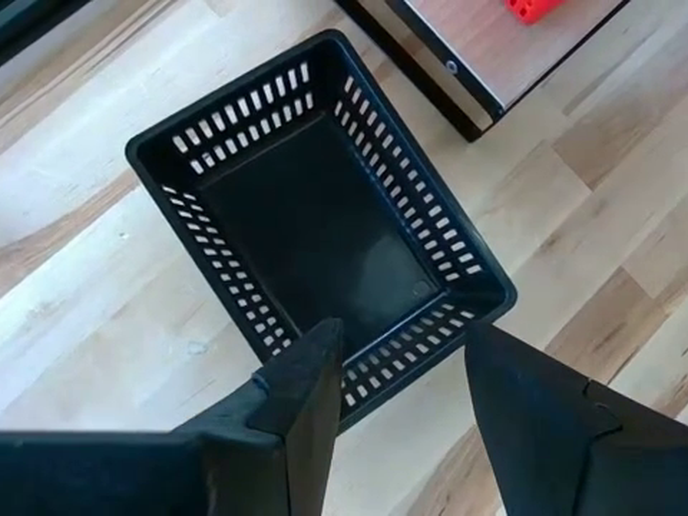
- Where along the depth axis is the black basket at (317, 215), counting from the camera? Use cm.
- 26.0 cm, roughly.
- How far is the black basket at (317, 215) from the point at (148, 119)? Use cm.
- Roughly 10.6 cm.
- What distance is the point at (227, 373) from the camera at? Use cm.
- About 25.1 cm.
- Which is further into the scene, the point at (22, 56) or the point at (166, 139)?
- Probably the point at (22, 56).
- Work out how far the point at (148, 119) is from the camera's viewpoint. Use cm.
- That's 26.1 cm.
